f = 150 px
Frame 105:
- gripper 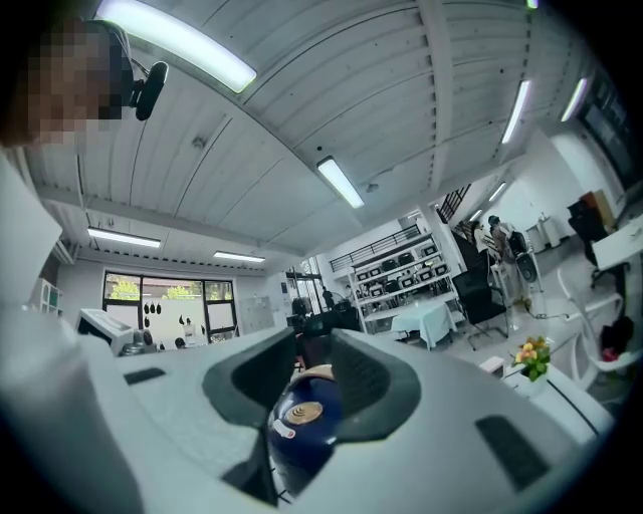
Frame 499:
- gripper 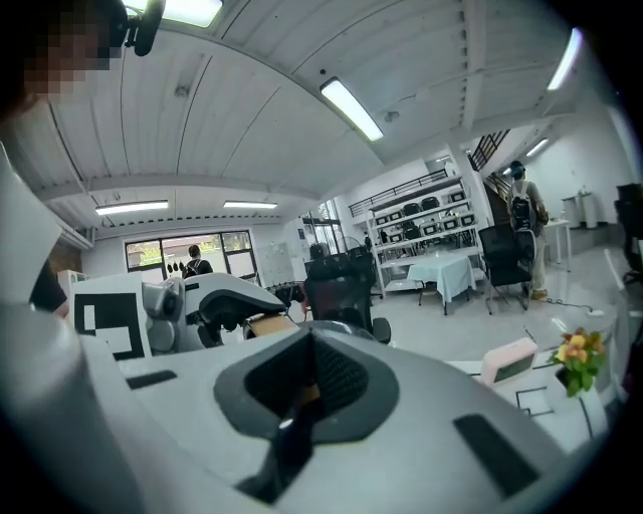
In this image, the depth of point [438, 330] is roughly 4 ft.
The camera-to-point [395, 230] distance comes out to 9 ft.
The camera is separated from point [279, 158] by 7 ft.
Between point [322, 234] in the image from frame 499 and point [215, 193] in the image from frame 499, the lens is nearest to point [215, 193] in the image from frame 499.
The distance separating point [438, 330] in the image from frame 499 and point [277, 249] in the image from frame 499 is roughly 14 ft.
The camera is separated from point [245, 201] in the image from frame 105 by 7 ft.
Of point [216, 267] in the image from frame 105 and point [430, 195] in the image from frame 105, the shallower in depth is point [430, 195] in the image from frame 105.
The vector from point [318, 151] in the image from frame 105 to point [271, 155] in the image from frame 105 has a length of 2 ft.
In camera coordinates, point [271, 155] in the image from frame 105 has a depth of 5 ft.
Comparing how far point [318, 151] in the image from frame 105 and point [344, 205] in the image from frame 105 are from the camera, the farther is point [344, 205] in the image from frame 105.
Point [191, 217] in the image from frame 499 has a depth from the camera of 10 ft.
